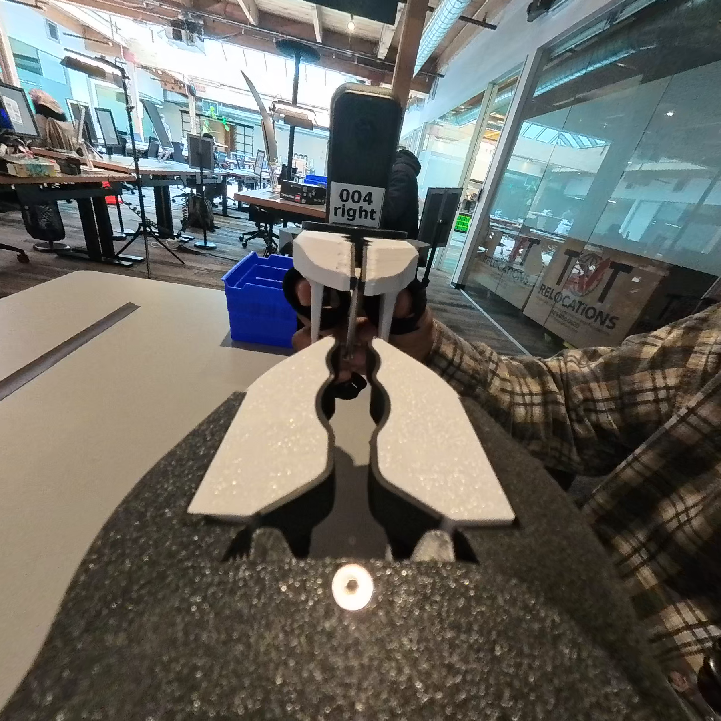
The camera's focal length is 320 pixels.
> How far back from the lens is the spot at (717,154)?
A: 1671 millimetres
B: 420 millimetres
C: 211 millimetres
D: 838 millimetres
A
> Which lies at a shorter distance from the camera: the spot at (98,483) or the spot at (54,614)?
A: the spot at (98,483)
B: the spot at (54,614)
B
> Report the point-to-point distance between the spot at (98,483) and the spot at (54,614).
A: 58 millimetres
B: 34 millimetres
C: 99 millimetres
D: 170 millimetres
C
> is the spot at (633,194) more distant from the lens than the spot at (270,417)
A: Yes
B: No
A
